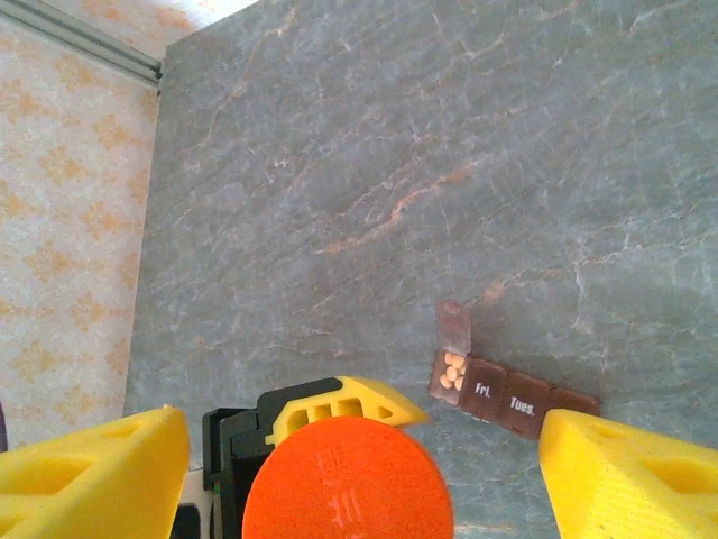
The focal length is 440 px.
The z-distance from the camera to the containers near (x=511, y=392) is 11.6 in.
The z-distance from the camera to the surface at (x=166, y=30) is 25.0 in.
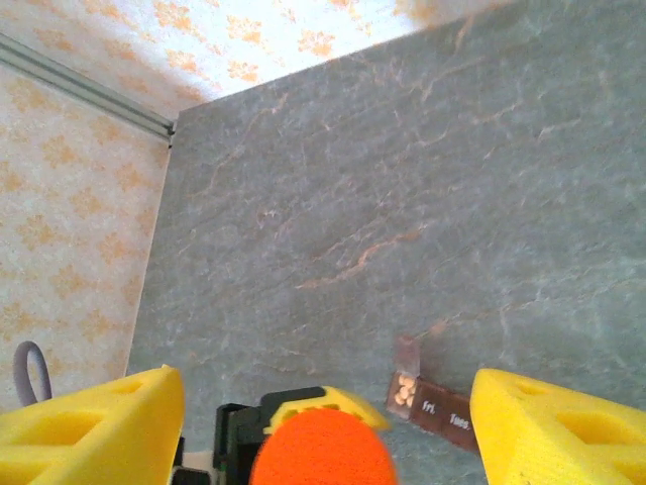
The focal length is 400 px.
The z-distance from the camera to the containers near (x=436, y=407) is 13.5 in.
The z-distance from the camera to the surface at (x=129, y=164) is 30.2 in.
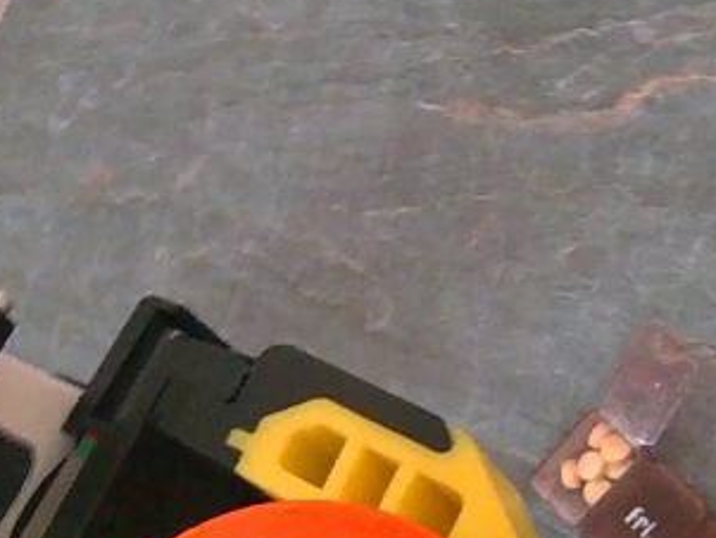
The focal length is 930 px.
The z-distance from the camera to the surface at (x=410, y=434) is 6.4 in.
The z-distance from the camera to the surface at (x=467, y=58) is 17.0 in.
